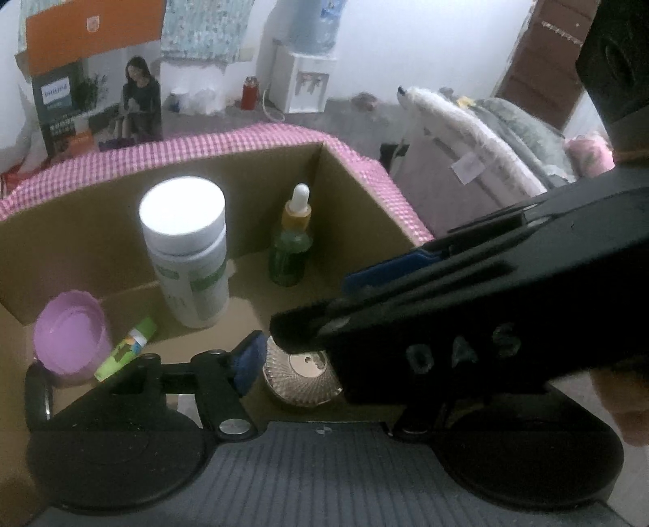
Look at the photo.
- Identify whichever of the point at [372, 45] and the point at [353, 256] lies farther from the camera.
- It's the point at [372, 45].
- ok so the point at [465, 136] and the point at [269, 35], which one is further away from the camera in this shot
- The point at [269, 35], it's more distant.
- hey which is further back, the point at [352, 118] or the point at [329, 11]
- The point at [352, 118] is the farther one.
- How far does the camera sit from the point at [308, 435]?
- Maybe 2.4 inches.
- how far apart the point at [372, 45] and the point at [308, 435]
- About 78.9 inches, straight-line.
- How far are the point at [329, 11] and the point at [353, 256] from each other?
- Around 57.6 inches.
